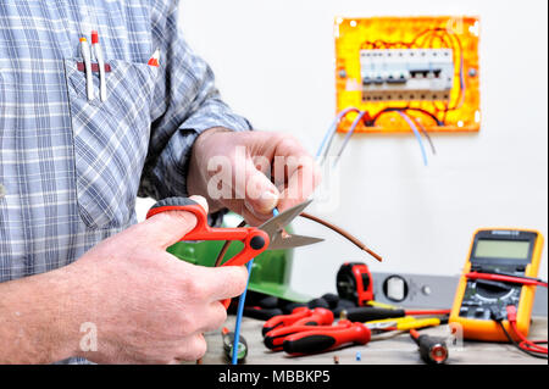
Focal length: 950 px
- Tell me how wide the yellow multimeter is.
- Approximately 10.3 cm
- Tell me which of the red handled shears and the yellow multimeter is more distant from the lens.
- The yellow multimeter
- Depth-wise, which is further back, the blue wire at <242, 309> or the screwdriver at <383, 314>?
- The screwdriver
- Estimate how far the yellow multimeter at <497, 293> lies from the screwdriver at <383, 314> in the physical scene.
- Approximately 15.6 cm
